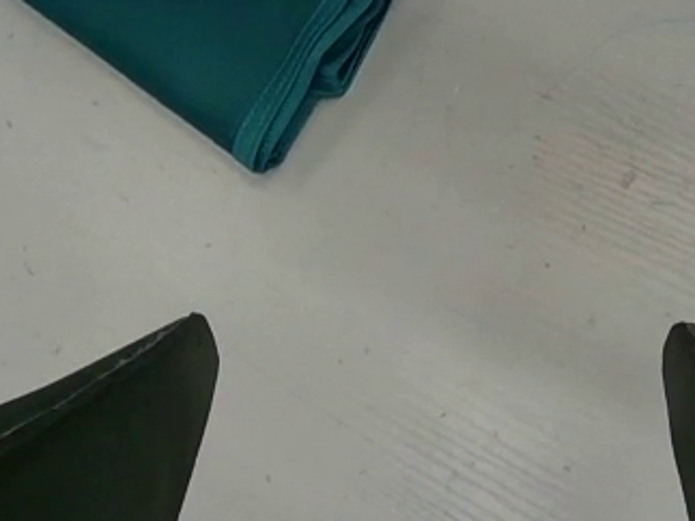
Q1. the point at (x=644, y=455) further from lens than the point at (x=104, y=457)
A1. Yes

Q2. How far off is the point at (x=644, y=455) from the point at (x=642, y=190)? Reply in plain English.
A2. That's roughly 8.8 cm.

Q3. Please tell me the depth of the point at (x=549, y=500) as seen from the camera. Reply in plain English.
A3. I'd say 27.6 cm.

Q4. So how far away from us is the point at (x=336, y=330) in this picture? Reply in plain English.
A4. It's about 30.2 cm away.

Q5. The point at (x=642, y=190) is how far from the camera? Reply in plain English.
A5. Maybe 27.0 cm.

Q6. From this vantage point, how far off is the point at (x=31, y=304)? Reply in plain English.
A6. Close to 34.2 cm.

